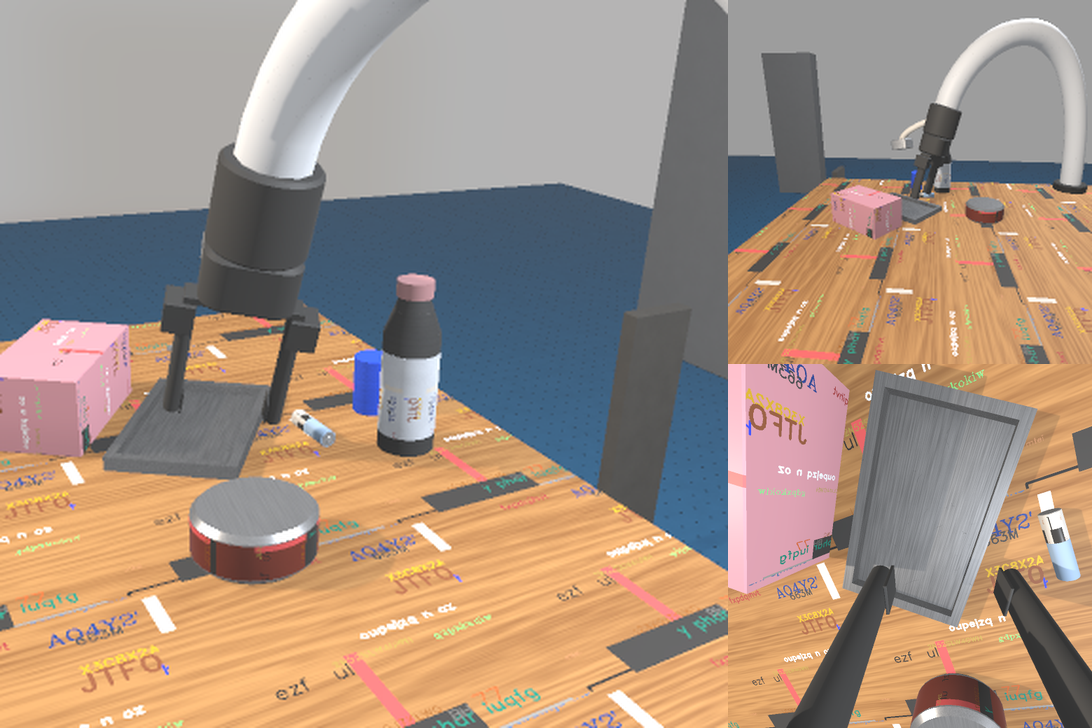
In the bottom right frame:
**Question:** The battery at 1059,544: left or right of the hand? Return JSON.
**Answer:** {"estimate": "right"}

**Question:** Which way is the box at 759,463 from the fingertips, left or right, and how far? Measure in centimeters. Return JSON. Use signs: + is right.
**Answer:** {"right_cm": -9.3}

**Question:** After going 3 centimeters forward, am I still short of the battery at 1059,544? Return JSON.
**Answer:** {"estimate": false}

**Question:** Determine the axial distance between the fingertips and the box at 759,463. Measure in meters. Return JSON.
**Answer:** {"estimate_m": 0.005}

